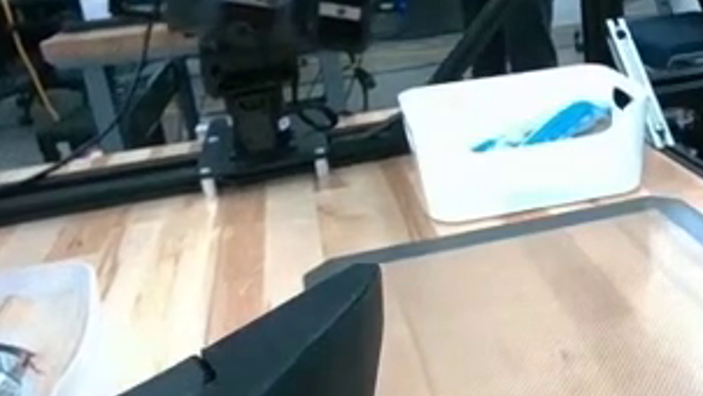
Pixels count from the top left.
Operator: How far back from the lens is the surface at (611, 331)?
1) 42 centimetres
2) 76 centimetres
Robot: 1)
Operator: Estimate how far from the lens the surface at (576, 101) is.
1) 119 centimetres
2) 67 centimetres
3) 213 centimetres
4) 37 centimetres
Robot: 2)
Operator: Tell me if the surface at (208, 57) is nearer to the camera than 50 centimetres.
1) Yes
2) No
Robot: 2)
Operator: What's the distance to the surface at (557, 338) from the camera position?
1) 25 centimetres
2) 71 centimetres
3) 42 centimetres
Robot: 3)
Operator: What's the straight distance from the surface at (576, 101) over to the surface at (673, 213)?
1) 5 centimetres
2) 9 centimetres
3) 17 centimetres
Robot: 3)
